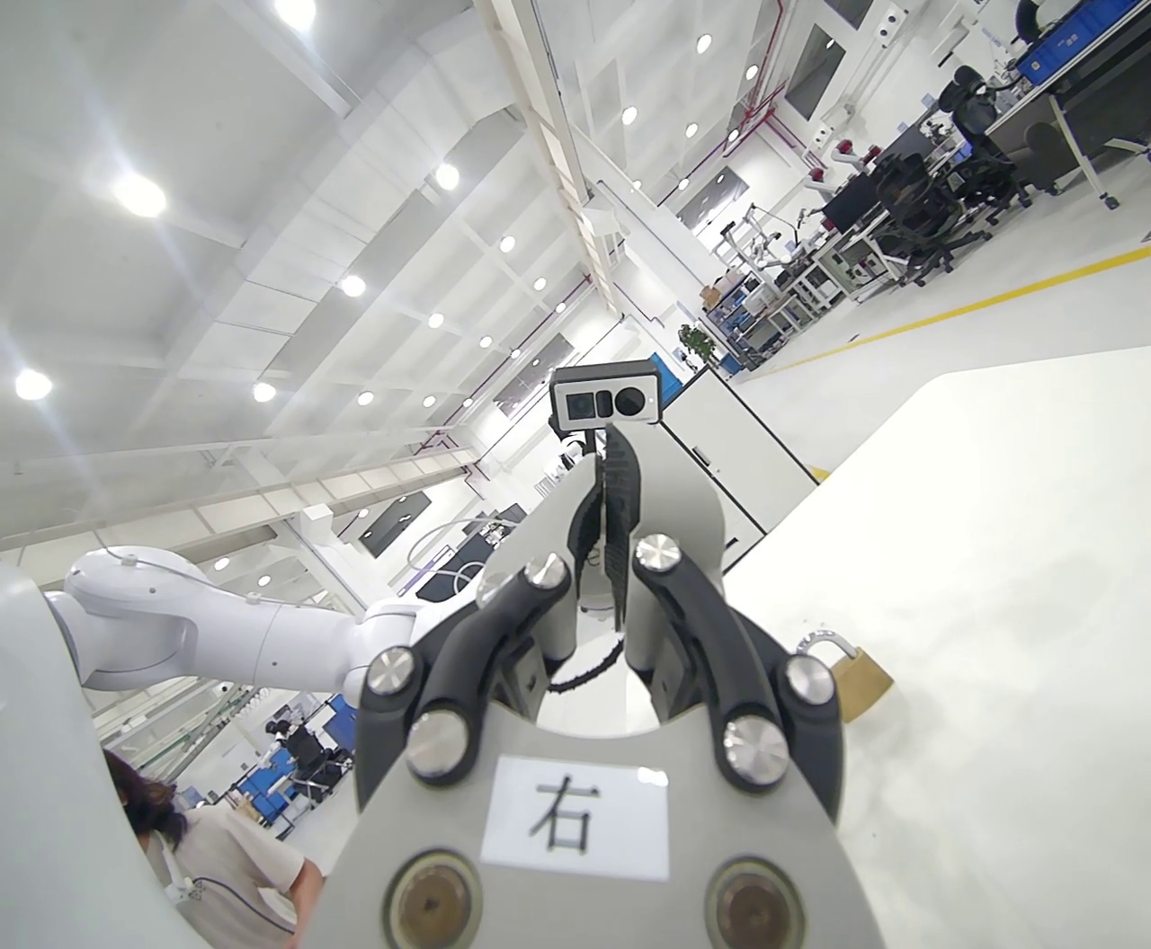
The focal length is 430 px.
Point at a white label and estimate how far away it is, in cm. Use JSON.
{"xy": [553, 815], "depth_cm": 5.6}
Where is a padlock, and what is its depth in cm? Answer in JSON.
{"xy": [861, 683], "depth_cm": 28.1}
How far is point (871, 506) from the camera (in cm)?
45.4
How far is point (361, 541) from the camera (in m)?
6.427
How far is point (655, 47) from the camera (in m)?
4.477
